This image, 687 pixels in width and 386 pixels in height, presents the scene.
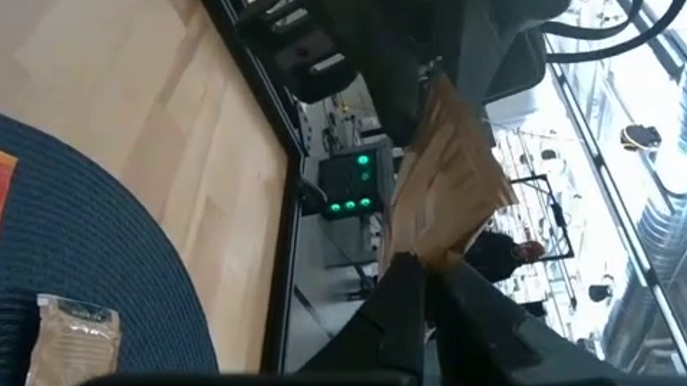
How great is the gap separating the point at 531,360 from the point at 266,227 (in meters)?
0.511

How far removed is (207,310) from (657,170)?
393.4 centimetres

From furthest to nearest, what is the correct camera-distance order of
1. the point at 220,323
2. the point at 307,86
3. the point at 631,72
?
the point at 631,72
the point at 220,323
the point at 307,86

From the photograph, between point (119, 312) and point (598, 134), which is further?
point (598, 134)

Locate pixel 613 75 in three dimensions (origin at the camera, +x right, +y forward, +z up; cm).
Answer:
(218.9, 364.1, 95.6)

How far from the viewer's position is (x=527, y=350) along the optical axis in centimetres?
6.0

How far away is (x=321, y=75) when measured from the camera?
241 mm

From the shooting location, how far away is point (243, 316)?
0.460 metres

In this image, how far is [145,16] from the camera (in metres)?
0.391

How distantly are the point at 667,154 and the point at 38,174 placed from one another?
13.051 ft

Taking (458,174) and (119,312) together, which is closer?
(458,174)

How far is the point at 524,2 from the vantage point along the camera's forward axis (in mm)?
169

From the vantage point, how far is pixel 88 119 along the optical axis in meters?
0.308

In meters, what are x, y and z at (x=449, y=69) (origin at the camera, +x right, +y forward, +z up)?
(0.033, 0.143, 0.038)

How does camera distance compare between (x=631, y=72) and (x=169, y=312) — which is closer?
(x=169, y=312)

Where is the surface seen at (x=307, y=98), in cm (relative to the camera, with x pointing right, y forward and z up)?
(-1.9, 24.9, 5.0)

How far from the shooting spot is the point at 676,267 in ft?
11.773

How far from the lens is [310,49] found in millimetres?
227

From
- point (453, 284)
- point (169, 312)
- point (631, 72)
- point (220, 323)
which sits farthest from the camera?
point (631, 72)

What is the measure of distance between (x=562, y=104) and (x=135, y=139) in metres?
4.094

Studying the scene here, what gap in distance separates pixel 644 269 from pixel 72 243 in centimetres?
425.2

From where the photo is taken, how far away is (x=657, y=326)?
359.8 centimetres

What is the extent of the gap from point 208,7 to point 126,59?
0.176m
